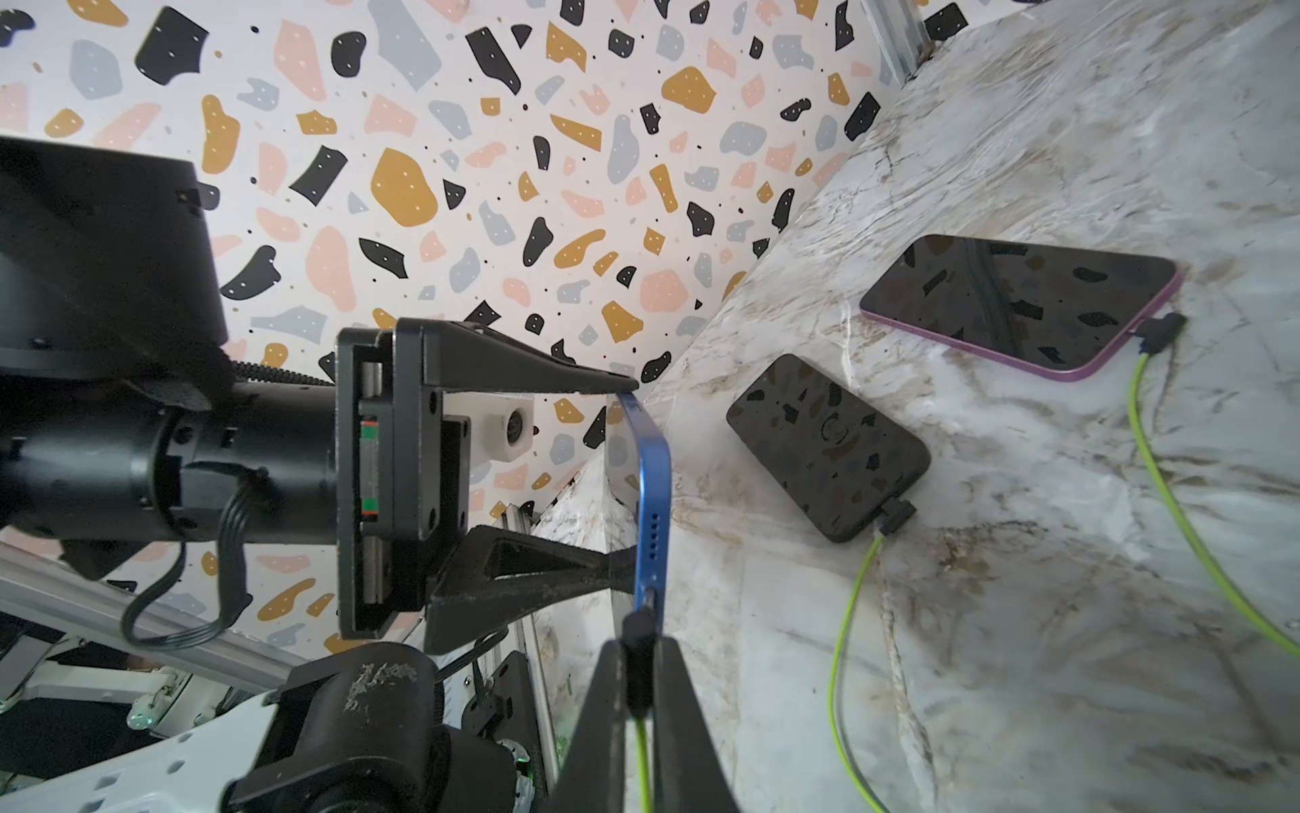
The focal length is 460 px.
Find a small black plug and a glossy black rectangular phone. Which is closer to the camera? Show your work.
Small black plug: at (638, 627), depth ~ 9.1 cm
Glossy black rectangular phone: at (828, 446), depth ~ 28.6 cm
Comparison: 9.1 < 28.6
Answer: small black plug
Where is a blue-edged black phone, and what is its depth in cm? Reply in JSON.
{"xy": [653, 492], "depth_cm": 10.3}
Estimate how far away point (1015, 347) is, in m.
0.240
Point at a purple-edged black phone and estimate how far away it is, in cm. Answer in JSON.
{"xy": [1020, 302], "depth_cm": 25.1}
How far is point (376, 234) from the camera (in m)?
0.456
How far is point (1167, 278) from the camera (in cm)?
20.9
